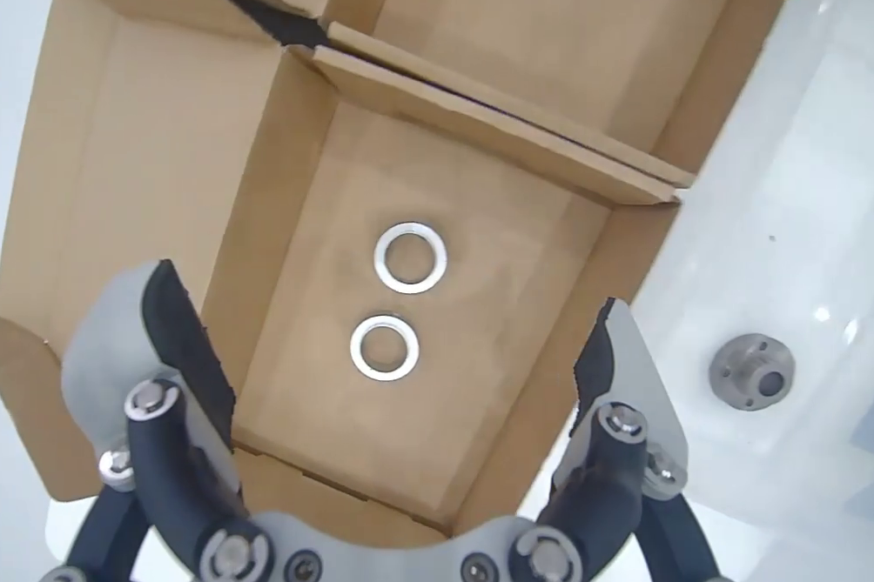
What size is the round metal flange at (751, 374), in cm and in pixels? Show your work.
Real size: about 5.5 cm
Edge pixels: (735, 408), (770, 337)
Size in the image = sqrt((770 - 735)^2 + (408 - 337)^2) = 79 px
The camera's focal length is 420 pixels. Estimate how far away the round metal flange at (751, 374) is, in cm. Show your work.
Depth = focal length * real size / size in the image = 420 * 5.5 / 79 = 29.2 cm
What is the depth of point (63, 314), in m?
0.368
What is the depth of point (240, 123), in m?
0.240
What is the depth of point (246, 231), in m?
0.264
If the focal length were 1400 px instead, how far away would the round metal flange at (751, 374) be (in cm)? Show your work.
Depth = focal length * real size / size in the image = 1400 * 5.5 / 79 = 97.5 cm
